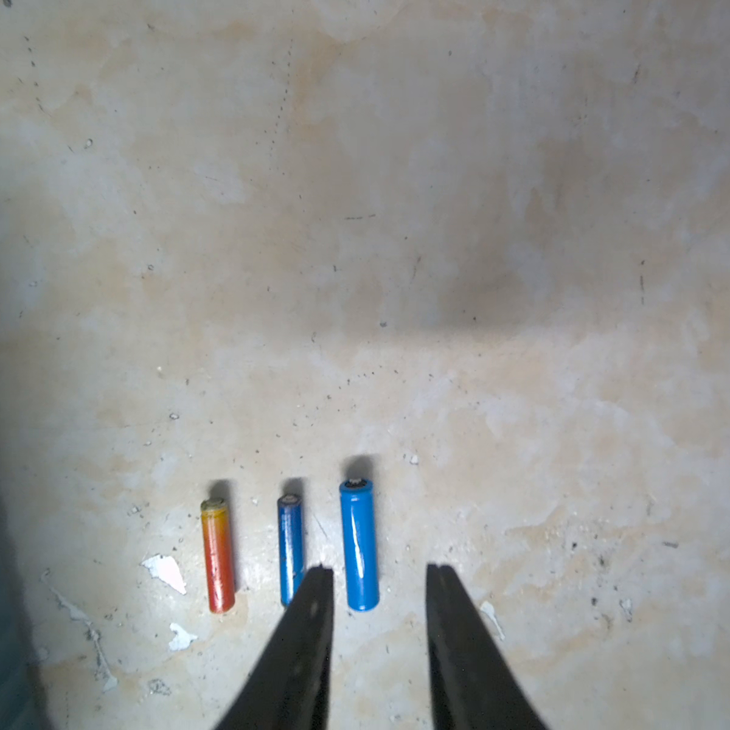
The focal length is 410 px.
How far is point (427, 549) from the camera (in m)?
0.181
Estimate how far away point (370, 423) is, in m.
0.173
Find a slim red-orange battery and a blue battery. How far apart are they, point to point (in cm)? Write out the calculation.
Slim red-orange battery: at (214, 510), depth ≈ 16.3 cm
Blue battery: at (356, 493), depth ≈ 16.4 cm
Gap in the image plane ≈ 5.7 cm
Depth gap = 16.4 - 16.3 = 0.1 cm
Total distance = √(gap in the image plane² + depth gap²) = √(5.7² + 0.1²) = 5.7 cm
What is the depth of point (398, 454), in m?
0.176
